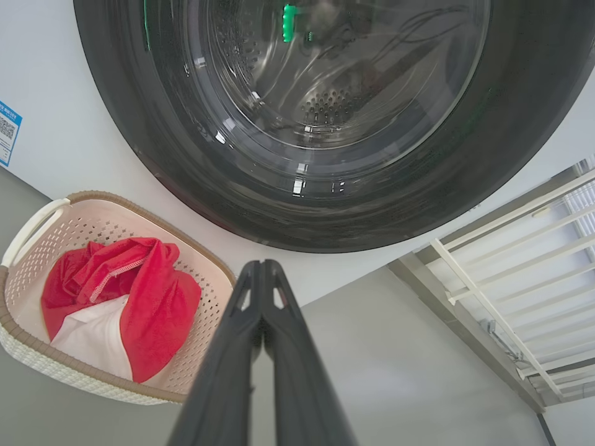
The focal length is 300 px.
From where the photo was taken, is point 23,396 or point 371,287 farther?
point 371,287

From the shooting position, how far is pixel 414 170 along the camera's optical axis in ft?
1.249

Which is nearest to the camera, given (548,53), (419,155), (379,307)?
(548,53)

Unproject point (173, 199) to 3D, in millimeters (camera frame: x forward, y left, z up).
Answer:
(449, 188, 36)

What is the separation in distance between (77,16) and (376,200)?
1.268 ft

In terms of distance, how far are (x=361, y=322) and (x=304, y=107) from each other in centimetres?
91.1

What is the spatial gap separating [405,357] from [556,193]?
0.989 meters

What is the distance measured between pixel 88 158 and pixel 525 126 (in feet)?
1.776

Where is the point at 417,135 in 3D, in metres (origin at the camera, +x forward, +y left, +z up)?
(0.377, -0.143, 0.103)

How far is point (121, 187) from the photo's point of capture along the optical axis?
1.440 feet

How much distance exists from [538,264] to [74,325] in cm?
194.2

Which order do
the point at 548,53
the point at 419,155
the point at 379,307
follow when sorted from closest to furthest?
1. the point at 548,53
2. the point at 419,155
3. the point at 379,307

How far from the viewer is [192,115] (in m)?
0.353

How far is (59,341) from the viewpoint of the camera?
0.366 metres

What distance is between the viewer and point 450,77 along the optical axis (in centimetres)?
33.9

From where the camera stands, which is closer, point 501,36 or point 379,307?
point 501,36

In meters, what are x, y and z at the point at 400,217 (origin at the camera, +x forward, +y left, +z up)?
(0.405, -0.133, 0.007)

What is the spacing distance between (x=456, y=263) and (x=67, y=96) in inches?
71.12

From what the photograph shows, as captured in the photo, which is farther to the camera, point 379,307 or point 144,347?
point 379,307

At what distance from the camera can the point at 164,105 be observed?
13.27 inches

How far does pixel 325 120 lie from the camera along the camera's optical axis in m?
0.408

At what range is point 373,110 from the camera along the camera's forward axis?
389mm

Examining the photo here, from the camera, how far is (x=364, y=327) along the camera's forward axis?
1.117 meters
